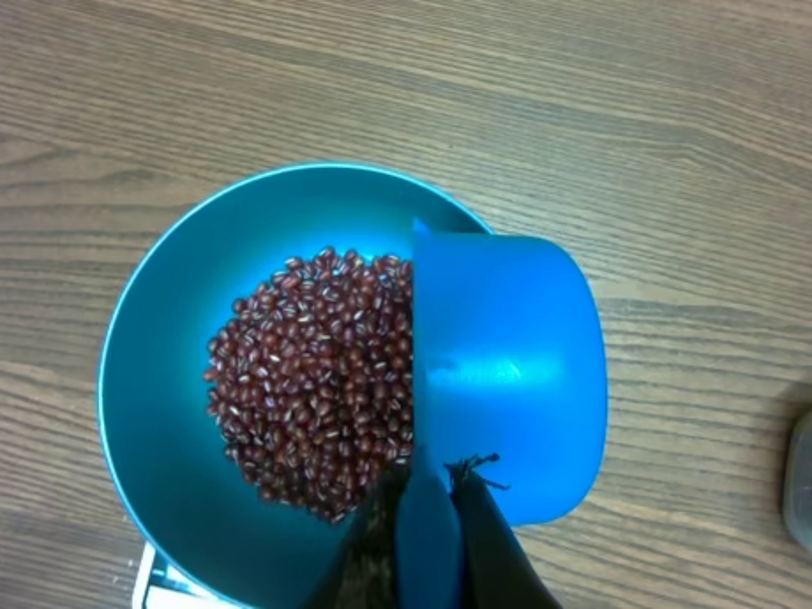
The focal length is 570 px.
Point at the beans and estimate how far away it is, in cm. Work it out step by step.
Position in the image: (309, 398)
Edge pixels: (308, 258), (308, 511)
Span in pixels = 511 - 258 = 253 px
Real span ~ 11.5 cm
Depth = focal length * real span / span in pixels = 570 * 11.5 / 253 = 25.9 cm
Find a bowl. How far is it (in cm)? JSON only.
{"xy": [150, 355], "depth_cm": 23.0}
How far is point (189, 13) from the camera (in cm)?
33.1
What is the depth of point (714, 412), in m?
0.32
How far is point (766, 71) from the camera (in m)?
0.35
